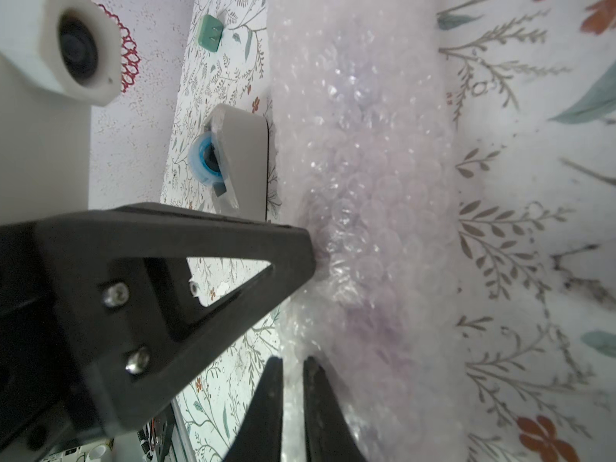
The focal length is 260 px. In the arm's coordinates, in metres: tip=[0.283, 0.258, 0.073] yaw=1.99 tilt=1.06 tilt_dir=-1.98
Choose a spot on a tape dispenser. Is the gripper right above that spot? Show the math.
Tape dispenser: pixel (243, 159)
Where the gripper would land: (302, 372)
Offset right in the picture ~ -0.115 m
Offset up in the picture ~ 0.135 m
Picture right, in the arm's axes = (cos(yaw), sin(yaw)) = (cos(1.99), sin(1.99)) = (-0.407, 0.913)
Picture up, in the arm's axes = (-sin(yaw), cos(yaw)) = (-0.913, -0.407)
Move = offset right * picture right + offset up * picture up = -0.115 * (-0.407, 0.913) + 0.135 * (-0.913, -0.407) = (-0.076, -0.160) m
New position = tip + move = (0.283, 0.258) + (-0.076, -0.160) = (0.207, 0.098) m
Length of the move = sqrt((-0.076)**2 + (-0.160)**2) = 0.177 m
Lined up (within 0.02 m)? 0.177 >= 0.02, so no
